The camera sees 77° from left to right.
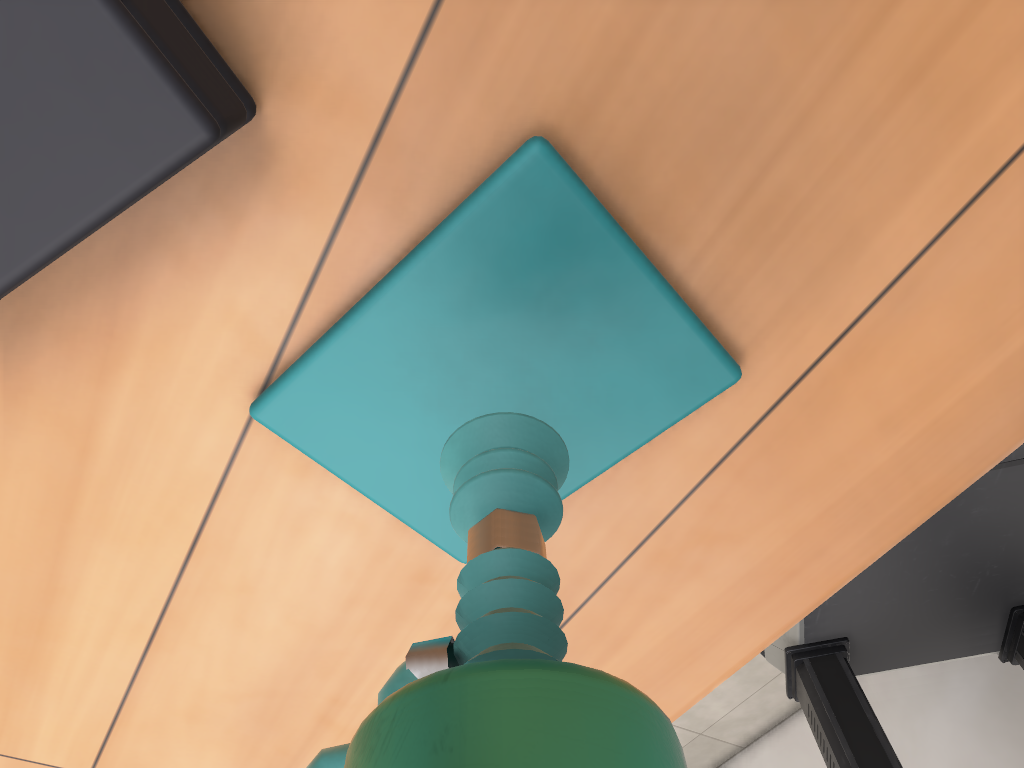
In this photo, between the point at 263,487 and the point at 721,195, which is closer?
the point at 721,195

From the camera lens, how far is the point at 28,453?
0.173 metres

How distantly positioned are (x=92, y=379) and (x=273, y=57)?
0.094 metres

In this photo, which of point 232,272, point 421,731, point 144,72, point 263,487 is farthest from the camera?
point 263,487

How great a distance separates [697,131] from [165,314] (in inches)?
5.02

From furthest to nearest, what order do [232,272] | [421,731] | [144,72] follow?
[232,272], [144,72], [421,731]

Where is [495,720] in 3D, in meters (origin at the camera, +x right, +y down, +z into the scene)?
(-0.002, 0.032, 0.062)

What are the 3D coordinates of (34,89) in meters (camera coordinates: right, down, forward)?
(-0.076, -0.047, 0.102)

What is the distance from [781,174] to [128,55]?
4.89 inches

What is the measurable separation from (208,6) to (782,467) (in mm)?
176

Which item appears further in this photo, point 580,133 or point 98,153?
point 580,133

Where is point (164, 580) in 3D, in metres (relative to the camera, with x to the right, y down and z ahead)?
(-0.109, 0.062, 0.202)

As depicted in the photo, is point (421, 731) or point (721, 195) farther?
point (721, 195)

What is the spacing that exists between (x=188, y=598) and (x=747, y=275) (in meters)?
0.194

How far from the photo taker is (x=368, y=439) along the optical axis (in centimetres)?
16.7

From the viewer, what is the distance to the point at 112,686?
231 mm

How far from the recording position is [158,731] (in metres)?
0.248

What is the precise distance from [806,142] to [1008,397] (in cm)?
9.8

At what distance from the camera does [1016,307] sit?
0.158 meters

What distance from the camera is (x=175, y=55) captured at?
106 millimetres

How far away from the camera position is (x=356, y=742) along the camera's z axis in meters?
0.069

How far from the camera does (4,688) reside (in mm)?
230

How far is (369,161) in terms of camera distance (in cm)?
13.5
